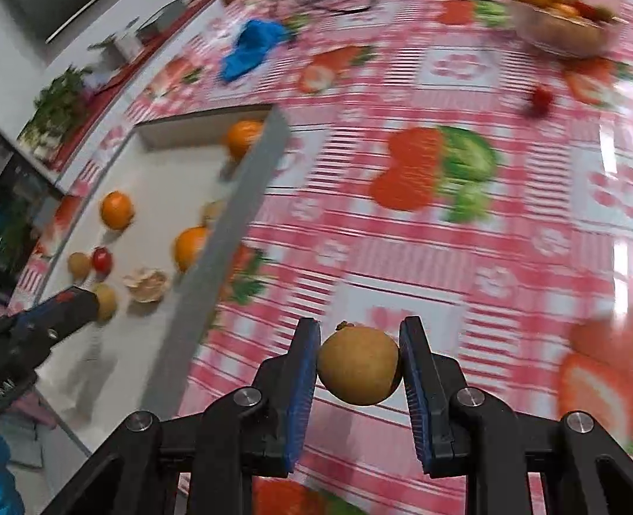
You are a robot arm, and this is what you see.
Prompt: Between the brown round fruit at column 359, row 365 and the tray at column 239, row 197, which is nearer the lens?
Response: brown round fruit

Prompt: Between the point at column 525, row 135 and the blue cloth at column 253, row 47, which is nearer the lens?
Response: point at column 525, row 135

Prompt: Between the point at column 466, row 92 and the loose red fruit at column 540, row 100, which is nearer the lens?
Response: loose red fruit at column 540, row 100

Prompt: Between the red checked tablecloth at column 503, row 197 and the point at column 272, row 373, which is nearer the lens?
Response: point at column 272, row 373

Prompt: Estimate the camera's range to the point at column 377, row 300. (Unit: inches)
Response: 7.6

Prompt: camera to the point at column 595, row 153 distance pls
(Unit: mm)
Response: 177

